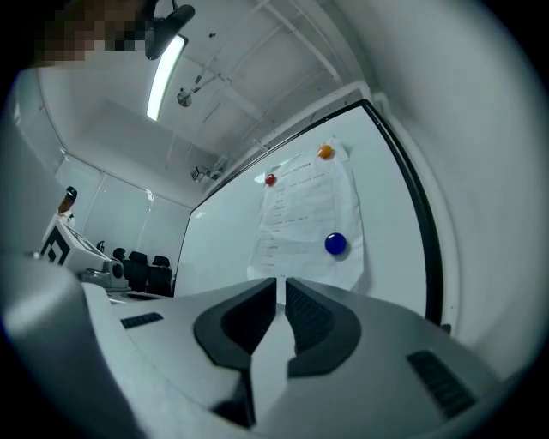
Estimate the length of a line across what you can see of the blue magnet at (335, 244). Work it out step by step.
Real size ≈ 2.8 cm
Opposite edges: (335, 232), (335, 254)
Size in pixels = 254 - 232 = 22 px
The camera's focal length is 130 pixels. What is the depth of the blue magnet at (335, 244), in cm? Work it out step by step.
Depth = focal length × real size / size in pixels = 130 × 2.8 / 22 = 16.5 cm
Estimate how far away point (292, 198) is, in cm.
25.0
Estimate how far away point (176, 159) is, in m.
2.47
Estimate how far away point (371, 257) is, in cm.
13.1
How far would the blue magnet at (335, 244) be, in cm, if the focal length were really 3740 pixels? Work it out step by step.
Depth = focal length × real size / size in pixels = 3740 × 2.8 / 22 = 476.0 cm
